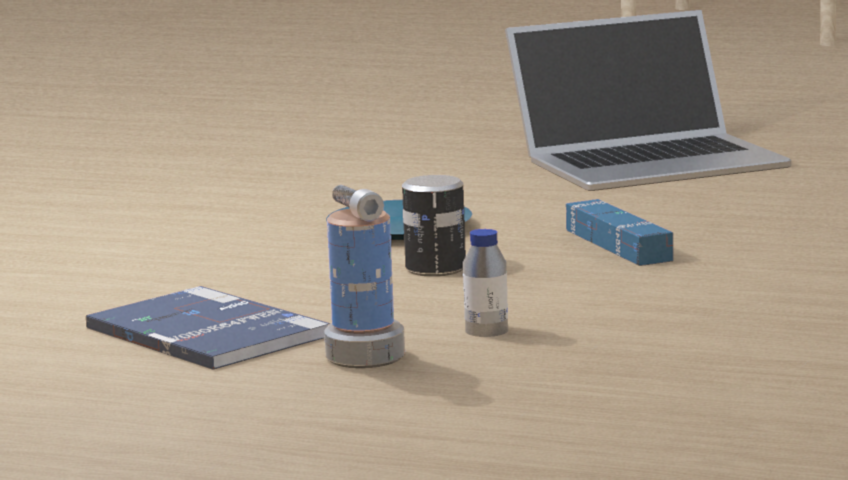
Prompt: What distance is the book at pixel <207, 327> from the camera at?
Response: 2.54 m

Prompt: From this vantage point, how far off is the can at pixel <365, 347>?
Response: 2.41 m

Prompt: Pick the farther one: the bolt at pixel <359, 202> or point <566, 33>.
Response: point <566, 33>

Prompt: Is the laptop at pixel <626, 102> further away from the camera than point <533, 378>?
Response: yes

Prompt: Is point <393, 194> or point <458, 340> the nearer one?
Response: point <458, 340>

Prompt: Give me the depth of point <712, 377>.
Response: 2.35 m

